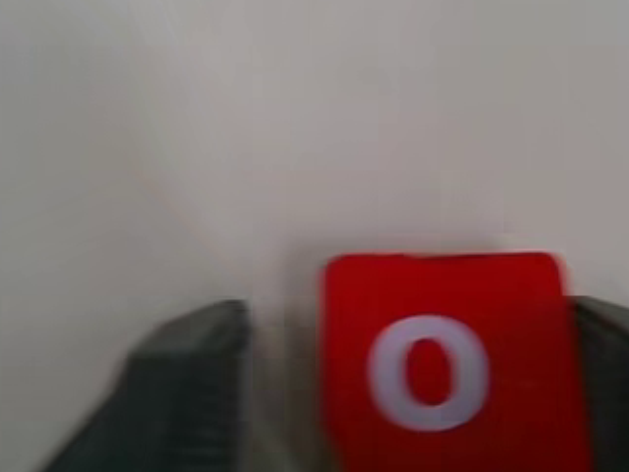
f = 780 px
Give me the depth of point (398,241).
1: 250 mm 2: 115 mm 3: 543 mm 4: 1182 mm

2: 115 mm

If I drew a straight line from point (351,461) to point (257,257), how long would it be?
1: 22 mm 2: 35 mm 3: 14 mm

2: 35 mm

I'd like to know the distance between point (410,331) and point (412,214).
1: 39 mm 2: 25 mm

2: 25 mm

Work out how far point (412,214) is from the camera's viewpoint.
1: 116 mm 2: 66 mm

1: 116 mm

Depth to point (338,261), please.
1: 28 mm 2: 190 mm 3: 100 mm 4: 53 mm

3: 100 mm

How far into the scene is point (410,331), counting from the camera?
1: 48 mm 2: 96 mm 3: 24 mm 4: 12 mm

2: 96 mm

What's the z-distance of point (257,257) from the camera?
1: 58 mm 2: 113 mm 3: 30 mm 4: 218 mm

2: 113 mm

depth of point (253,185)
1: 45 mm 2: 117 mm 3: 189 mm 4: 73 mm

2: 117 mm

